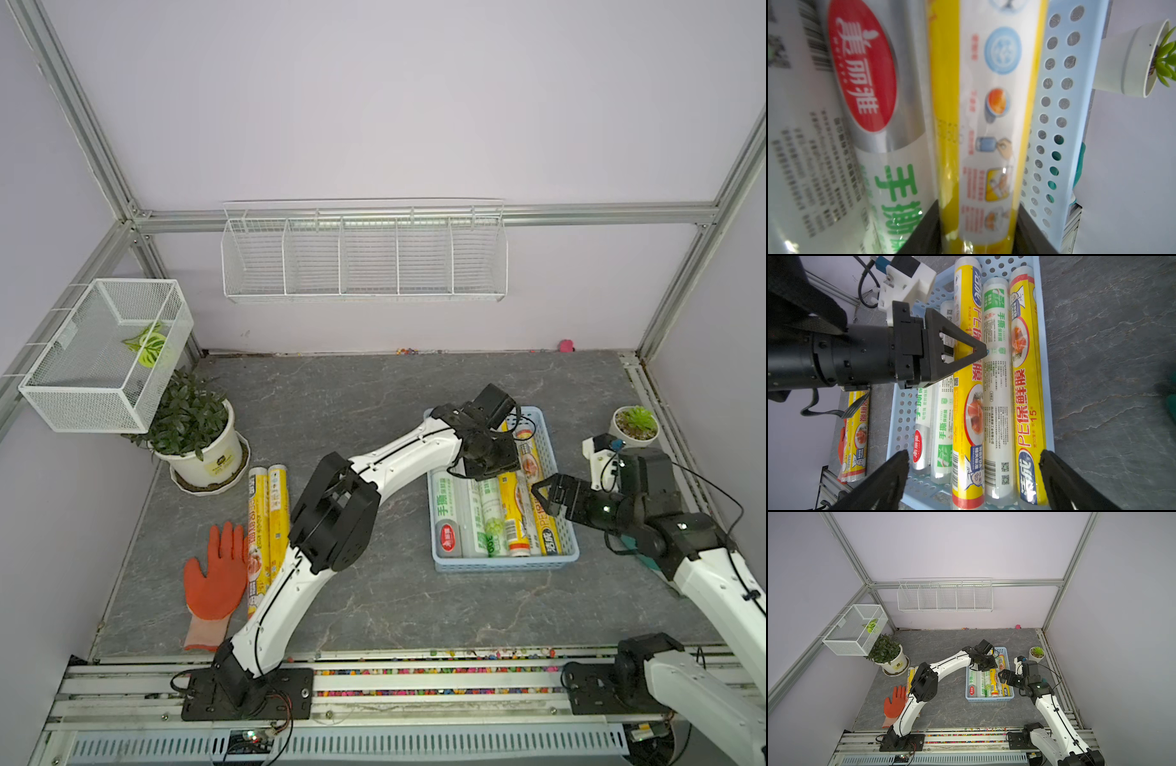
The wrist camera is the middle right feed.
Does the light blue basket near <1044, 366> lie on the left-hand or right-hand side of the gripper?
right

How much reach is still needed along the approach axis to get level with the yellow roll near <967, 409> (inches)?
3

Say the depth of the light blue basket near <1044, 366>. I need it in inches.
5

